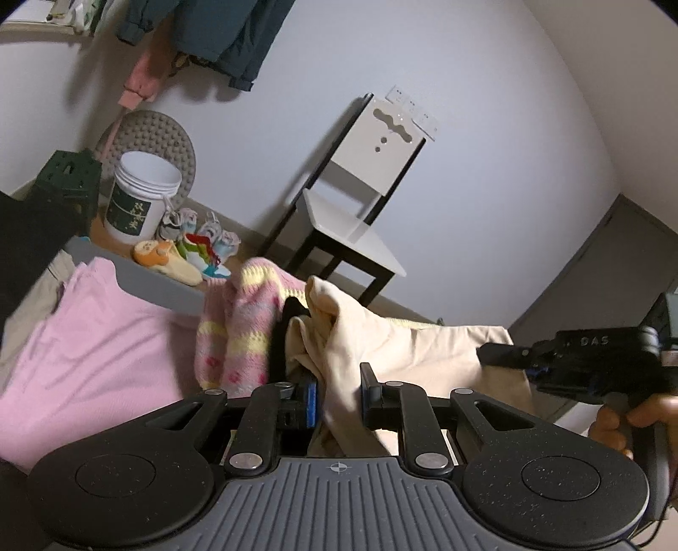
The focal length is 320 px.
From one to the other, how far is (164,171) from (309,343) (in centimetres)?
104.5

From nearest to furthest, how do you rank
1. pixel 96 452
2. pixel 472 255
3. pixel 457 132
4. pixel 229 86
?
pixel 96 452 < pixel 229 86 < pixel 457 132 < pixel 472 255

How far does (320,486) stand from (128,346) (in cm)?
16.7

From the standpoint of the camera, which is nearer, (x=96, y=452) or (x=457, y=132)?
(x=96, y=452)

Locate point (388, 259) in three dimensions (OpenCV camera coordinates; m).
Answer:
(0.228, -0.127, 1.212)

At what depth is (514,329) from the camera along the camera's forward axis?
7.199ft

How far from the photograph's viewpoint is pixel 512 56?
3.501 ft

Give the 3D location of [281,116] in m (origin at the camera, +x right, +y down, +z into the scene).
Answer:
(-0.205, -0.721, 1.127)

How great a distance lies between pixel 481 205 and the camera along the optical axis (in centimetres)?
156.2

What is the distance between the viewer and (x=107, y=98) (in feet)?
2.666

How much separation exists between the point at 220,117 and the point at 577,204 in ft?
7.607

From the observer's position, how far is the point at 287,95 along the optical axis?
3.525 feet

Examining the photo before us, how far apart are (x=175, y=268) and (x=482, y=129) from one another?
1543 millimetres

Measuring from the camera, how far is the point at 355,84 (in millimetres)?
1098

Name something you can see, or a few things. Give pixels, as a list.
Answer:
- cream garment [381, 343]

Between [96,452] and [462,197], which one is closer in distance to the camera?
[96,452]

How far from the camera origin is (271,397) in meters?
0.086

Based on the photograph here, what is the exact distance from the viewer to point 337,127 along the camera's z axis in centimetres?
120.3
